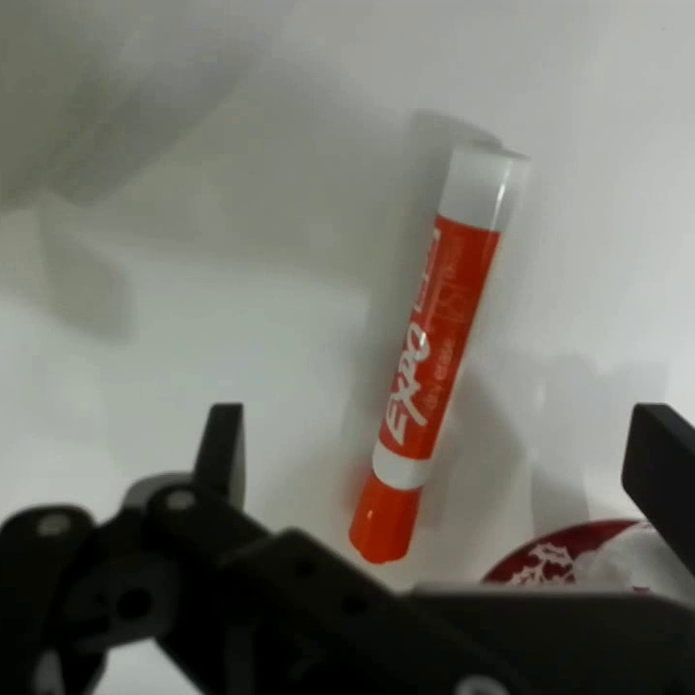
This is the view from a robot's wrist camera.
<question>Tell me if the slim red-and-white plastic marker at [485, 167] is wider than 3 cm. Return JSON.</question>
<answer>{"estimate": false}</answer>
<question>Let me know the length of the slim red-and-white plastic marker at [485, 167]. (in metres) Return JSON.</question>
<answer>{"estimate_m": 0.116}</answer>
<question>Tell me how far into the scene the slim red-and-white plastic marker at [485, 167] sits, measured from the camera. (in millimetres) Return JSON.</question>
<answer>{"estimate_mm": 163}</answer>
